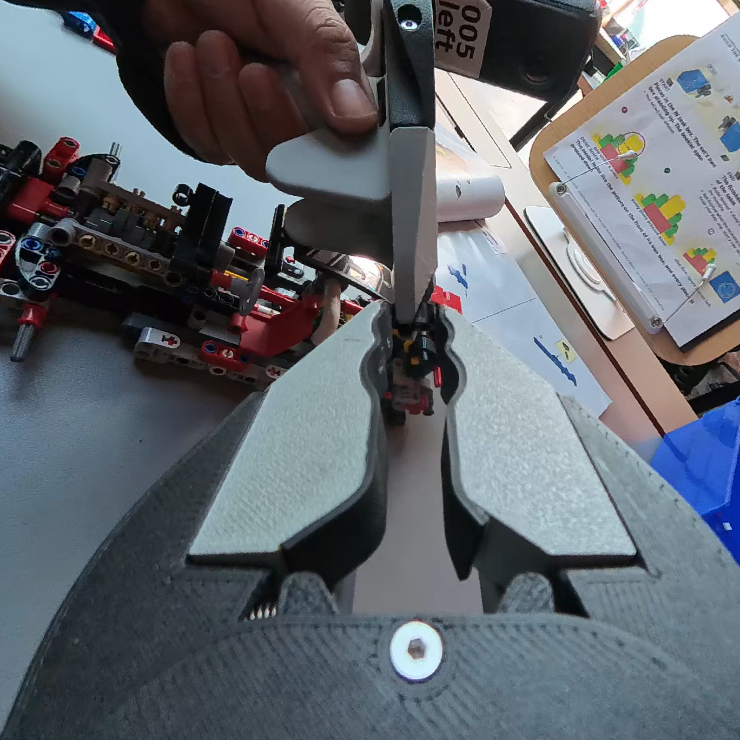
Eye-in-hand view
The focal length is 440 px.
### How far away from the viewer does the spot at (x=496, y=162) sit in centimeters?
61.7 cm

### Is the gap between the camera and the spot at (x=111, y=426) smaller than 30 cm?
yes

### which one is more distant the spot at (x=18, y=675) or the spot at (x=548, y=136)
the spot at (x=548, y=136)

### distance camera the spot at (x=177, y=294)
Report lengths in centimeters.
20.7 cm

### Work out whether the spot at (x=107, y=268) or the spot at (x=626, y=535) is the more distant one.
the spot at (x=107, y=268)

